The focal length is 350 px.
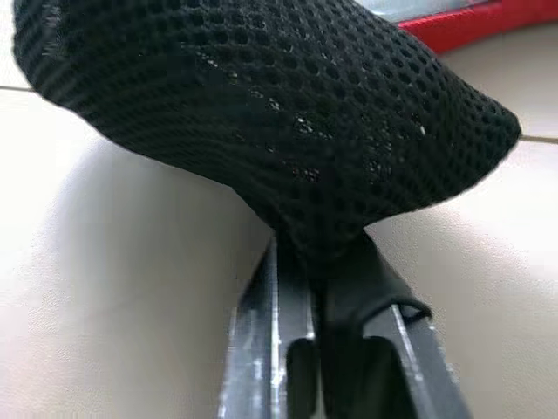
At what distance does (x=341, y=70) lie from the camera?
0.216ft

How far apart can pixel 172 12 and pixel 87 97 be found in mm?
37

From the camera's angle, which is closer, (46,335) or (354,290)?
(354,290)

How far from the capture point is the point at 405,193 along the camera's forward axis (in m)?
0.071

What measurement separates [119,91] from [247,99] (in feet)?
0.128

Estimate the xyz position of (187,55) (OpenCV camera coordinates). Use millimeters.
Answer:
(-17, -31, 68)

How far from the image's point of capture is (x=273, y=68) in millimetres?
64

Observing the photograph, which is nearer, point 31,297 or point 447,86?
point 447,86

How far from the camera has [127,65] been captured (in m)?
0.077

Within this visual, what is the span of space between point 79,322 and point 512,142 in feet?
0.418

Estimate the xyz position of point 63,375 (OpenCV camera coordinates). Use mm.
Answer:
(-54, 42, 91)

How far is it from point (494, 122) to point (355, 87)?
0.045 m

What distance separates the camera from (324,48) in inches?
2.68

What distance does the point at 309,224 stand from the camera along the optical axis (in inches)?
2.57

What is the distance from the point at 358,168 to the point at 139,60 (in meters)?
0.052

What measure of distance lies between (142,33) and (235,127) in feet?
0.098

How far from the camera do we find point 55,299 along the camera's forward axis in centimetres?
10.5

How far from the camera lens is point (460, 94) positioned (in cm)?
8.1

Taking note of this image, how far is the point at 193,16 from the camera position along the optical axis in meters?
0.070

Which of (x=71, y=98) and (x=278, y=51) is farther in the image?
(x=71, y=98)

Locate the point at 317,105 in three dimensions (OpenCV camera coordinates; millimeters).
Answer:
(8, -20, 63)
